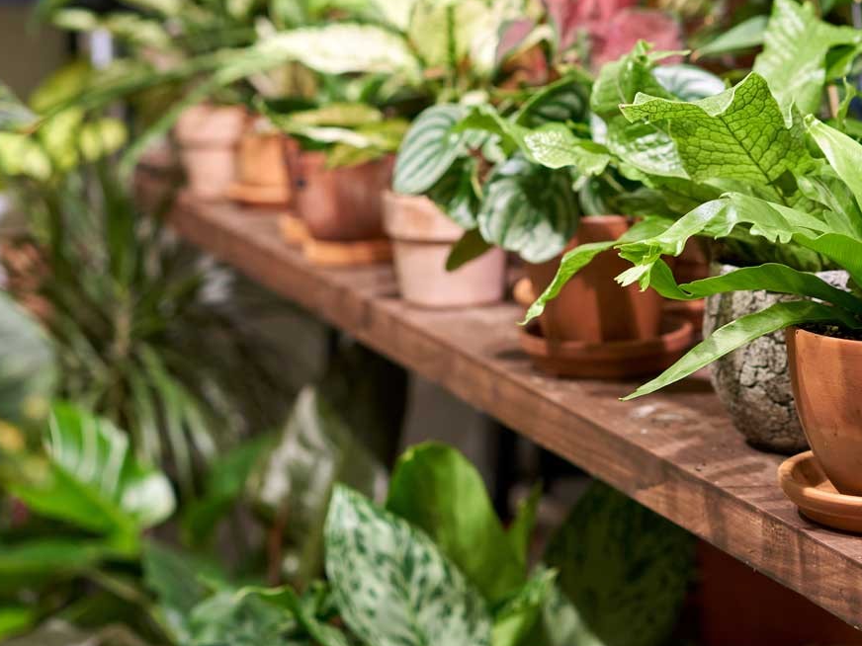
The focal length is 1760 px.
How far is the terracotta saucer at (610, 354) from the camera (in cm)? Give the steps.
Opposite edges: (520, 343), (697, 340)
Physical size: about 15.6 cm
Size in the image = sqrt((697 - 520)^2 + (343 - 340)^2) = 177 px
Distance from the camera = focal length * physical size / size in the image = 1760 * 15.6 / 177 = 155.1 cm
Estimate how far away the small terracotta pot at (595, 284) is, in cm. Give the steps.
Opposite edges: (538, 294), (658, 294)
Physical size: about 10.4 cm
Size in the image = 658 - 538 = 120 px
Distance from the camera = focal length * physical size / size in the image = 1760 * 10.4 / 120 = 152.5 cm
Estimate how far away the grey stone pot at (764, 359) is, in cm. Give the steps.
Opposite edges: (772, 293), (772, 452)
Physical size: about 11.8 cm
Size in the image = 452 - 293 = 159 px
Distance from the camera = focal length * physical size / size in the image = 1760 * 11.8 / 159 = 130.6 cm
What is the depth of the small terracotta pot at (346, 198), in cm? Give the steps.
Opposite edges: (289, 171), (391, 171)
Physical size: about 12.0 cm
Size in the image = 391 - 289 = 102 px
Distance from the camera = focal length * physical size / size in the image = 1760 * 12.0 / 102 = 207.1 cm
